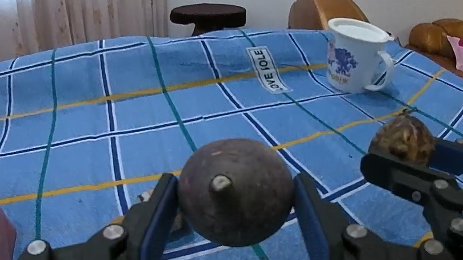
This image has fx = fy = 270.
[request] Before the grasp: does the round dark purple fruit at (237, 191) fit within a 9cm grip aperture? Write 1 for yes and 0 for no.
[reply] 1
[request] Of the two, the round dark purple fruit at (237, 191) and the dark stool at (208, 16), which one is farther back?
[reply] dark stool
